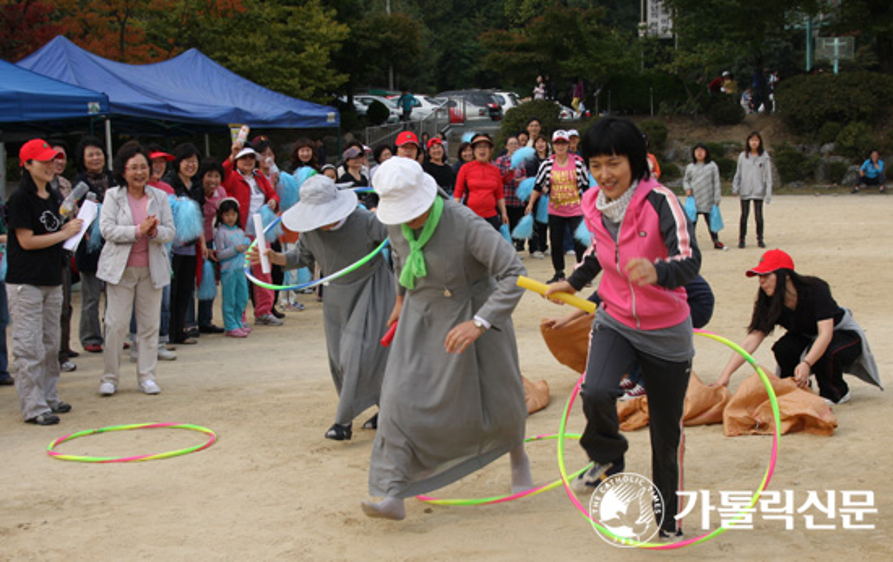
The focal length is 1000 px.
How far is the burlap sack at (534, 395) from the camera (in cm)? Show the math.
Opposite edges: (524, 376), (531, 415)
Physical size ≈ 30.2 cm
Size in the image = sqrt((531 - 524)^2 + (415 - 376)^2) = 40 px
Depth = focal length * physical size / size in the image = 1000 * 30.2 / 40 = 755.0 cm
